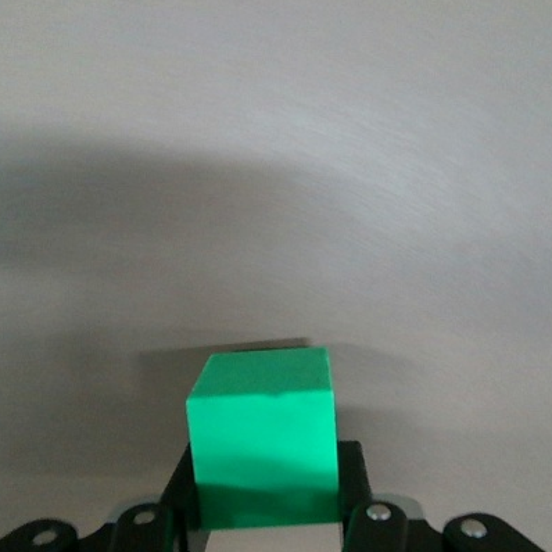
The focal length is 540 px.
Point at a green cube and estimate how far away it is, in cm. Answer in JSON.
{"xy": [265, 450], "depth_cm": 12.5}
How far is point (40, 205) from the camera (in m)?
0.15
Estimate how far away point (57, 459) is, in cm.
15.8
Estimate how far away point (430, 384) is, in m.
0.17
